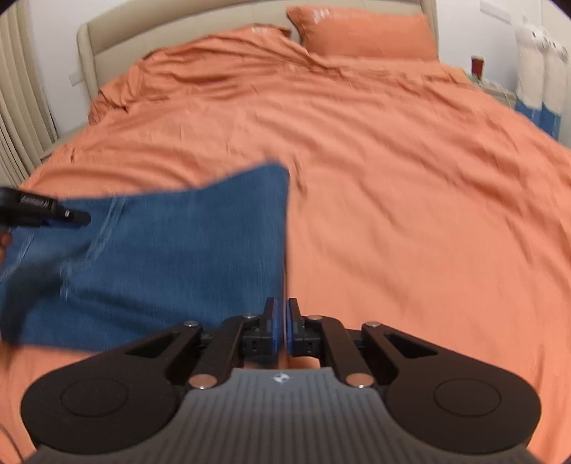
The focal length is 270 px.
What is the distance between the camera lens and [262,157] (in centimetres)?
35.9

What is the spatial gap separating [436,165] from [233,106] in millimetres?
471

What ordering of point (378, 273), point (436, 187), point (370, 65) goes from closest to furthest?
point (378, 273), point (436, 187), point (370, 65)

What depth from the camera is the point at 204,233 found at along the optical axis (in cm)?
25.1

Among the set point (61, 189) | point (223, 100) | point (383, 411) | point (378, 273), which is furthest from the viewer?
point (223, 100)

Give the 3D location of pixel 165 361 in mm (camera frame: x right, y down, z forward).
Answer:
(-33, 32, 61)

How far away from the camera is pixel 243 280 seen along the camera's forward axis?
0.675 ft

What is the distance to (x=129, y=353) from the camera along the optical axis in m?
0.064

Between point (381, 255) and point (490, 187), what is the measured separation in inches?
7.98

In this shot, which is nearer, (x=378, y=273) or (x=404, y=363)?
(x=404, y=363)

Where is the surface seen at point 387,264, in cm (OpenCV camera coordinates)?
(8.8, 1.9, 22.2)

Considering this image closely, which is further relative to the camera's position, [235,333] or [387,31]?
[387,31]

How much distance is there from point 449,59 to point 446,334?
5.043 ft

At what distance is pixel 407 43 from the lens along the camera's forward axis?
0.783 m

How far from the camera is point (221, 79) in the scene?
754 mm

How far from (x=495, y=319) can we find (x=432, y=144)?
28.4 cm

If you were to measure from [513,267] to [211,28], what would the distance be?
1.347 metres

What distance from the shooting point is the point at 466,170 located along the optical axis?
298mm

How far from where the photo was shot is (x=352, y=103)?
499 millimetres

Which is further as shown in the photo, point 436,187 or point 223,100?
point 223,100

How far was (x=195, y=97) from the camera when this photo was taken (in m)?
0.669

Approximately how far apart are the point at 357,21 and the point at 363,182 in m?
0.979

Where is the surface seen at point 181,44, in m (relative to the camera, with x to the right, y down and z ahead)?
(-0.460, -0.865, 0.852)
